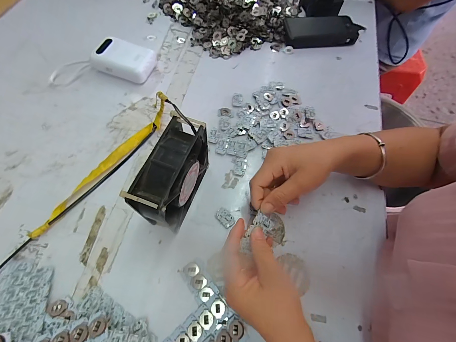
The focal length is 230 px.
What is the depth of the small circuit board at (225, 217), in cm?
34.0
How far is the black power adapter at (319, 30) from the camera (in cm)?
50.0
